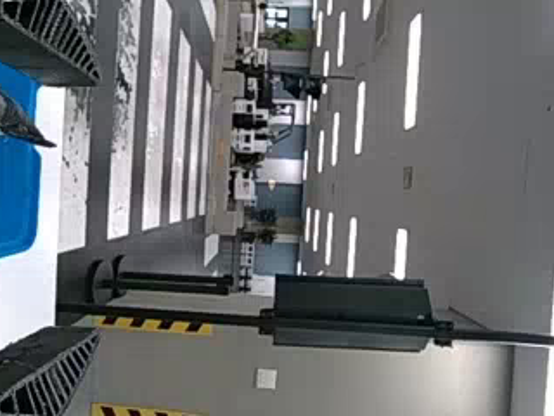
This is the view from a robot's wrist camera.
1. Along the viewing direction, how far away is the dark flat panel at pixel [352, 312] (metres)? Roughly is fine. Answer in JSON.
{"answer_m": 1.71}
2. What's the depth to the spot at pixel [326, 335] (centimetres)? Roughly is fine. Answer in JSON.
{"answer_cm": 171}
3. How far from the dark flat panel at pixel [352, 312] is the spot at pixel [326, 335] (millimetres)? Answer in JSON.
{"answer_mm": 155}
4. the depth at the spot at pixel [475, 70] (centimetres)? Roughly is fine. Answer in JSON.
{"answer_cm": 301}
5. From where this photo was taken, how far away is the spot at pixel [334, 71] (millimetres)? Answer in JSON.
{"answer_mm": 8775}
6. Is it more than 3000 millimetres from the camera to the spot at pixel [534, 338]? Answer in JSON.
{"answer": false}
